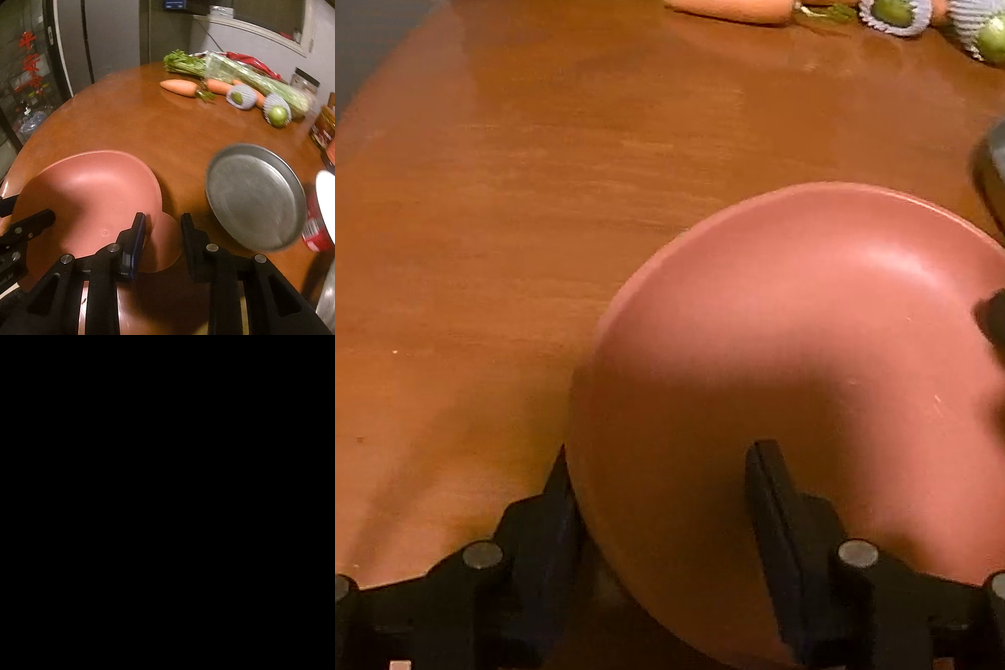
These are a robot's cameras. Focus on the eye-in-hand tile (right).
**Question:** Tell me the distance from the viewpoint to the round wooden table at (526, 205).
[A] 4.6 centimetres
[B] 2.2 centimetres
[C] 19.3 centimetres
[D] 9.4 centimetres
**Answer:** C

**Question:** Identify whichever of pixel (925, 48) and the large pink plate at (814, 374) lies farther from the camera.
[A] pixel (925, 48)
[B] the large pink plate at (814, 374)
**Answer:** A

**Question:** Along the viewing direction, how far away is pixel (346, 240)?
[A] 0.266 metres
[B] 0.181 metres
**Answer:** B

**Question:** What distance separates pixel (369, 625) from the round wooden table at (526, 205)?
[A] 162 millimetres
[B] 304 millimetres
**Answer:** A

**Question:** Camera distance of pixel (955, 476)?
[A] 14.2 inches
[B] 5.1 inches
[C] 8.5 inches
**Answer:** B

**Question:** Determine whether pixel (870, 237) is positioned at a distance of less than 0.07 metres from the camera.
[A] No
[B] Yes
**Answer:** A

